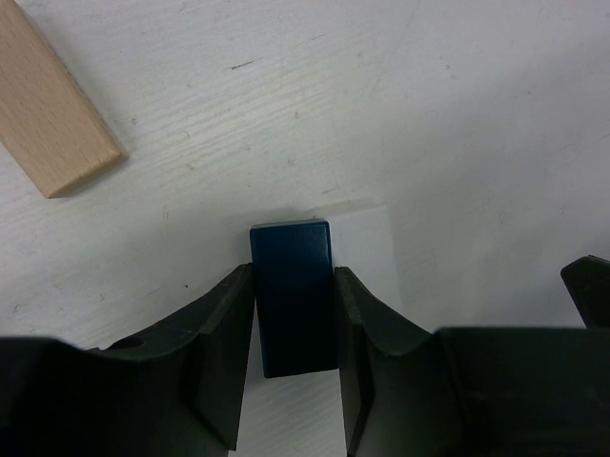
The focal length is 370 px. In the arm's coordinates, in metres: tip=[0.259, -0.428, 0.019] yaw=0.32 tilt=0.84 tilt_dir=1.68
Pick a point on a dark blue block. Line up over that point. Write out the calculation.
Dark blue block: pixel (293, 305)
Spot straight below the gripper: (290, 292)
Offset right in the image ~ 0.000 m
Offset up in the image ~ -0.004 m
Image right, in the arm's axes = (cos(yaw), sin(yaw)) = (cos(0.32), sin(0.32)) = (0.949, 0.315)
Image up, in the arm's axes = (-sin(yaw), cos(yaw)) = (-0.315, 0.949)
Move = offset right * image right + offset up * image up = 0.000 * (0.949, 0.315) + (-0.004) * (-0.315, 0.949) = (0.001, -0.004) m
New position = tip + move = (0.259, -0.428) + (0.001, -0.004) = (0.260, -0.432) m
Length of the move = sqrt(0.001**2 + (-0.004)**2) = 0.004 m
Lined up before the move (within 0.02 m)? 0.004 < 0.02, so yes
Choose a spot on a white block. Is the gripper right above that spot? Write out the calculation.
White block: pixel (371, 249)
Spot straight below the gripper: (290, 292)
Offset right in the image ~ 0.043 m
Offset up in the image ~ 0.014 m
Image right, in the arm's axes = (cos(yaw), sin(yaw)) = (cos(0.32), sin(0.32)) = (0.949, 0.315)
Image up, in the arm's axes = (-sin(yaw), cos(yaw)) = (-0.315, 0.949)
Move = offset right * image right + offset up * image up = 0.043 * (0.949, 0.315) + 0.014 * (-0.315, 0.949) = (0.036, 0.027) m
New position = tip + move = (0.259, -0.428) + (0.036, 0.027) = (0.295, -0.401) m
Length of the move = sqrt(0.036**2 + 0.027**2) = 0.045 m
Lined up (within 0.02 m)? 0.045 >= 0.02, so no
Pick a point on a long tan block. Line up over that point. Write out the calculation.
Long tan block: pixel (52, 114)
Spot straight below the gripper: (290, 292)
Offset right in the image ~ -0.082 m
Offset up in the image ~ 0.063 m
Image right, in the arm's axes = (cos(yaw), sin(yaw)) = (cos(0.32), sin(0.32)) = (0.949, 0.315)
Image up, in the arm's axes = (-sin(yaw), cos(yaw)) = (-0.315, 0.949)
Move = offset right * image right + offset up * image up = -0.082 * (0.949, 0.315) + 0.063 * (-0.315, 0.949) = (-0.098, 0.034) m
New position = tip + move = (0.259, -0.428) + (-0.098, 0.034) = (0.161, -0.394) m
Length of the move = sqrt((-0.098)**2 + 0.034**2) = 0.104 m
Lined up before the move (within 0.02 m)? 0.104 >= 0.02, so no
